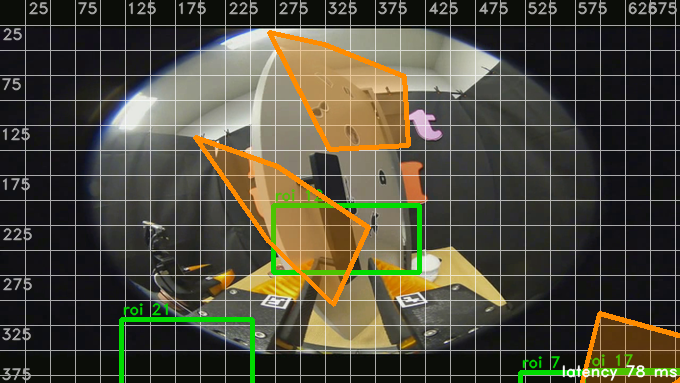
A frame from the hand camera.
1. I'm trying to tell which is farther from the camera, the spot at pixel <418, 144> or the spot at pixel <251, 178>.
the spot at pixel <251, 178>
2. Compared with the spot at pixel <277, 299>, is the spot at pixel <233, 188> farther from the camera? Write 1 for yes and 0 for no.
1
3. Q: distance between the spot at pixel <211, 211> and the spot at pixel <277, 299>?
130.9 cm
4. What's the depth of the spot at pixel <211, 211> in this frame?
93.4 cm
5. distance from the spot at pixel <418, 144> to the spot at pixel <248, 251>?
147.9 cm
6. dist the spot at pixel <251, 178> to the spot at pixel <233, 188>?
16.3 cm
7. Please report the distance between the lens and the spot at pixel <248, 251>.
106.3 cm
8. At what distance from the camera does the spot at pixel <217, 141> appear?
87.0 cm
